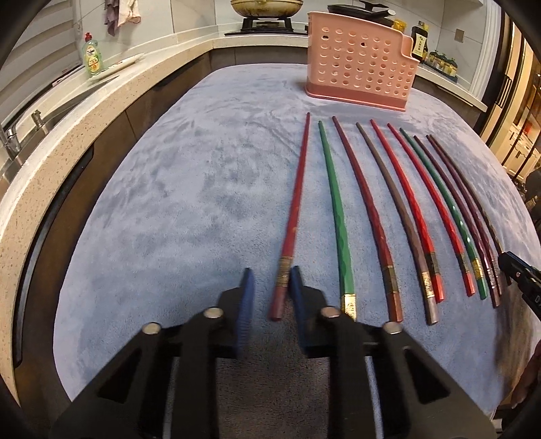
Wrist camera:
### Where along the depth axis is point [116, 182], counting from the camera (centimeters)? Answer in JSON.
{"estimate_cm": 18}

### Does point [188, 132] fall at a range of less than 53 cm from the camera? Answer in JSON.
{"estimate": true}

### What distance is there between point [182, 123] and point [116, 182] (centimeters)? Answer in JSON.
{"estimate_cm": 12}

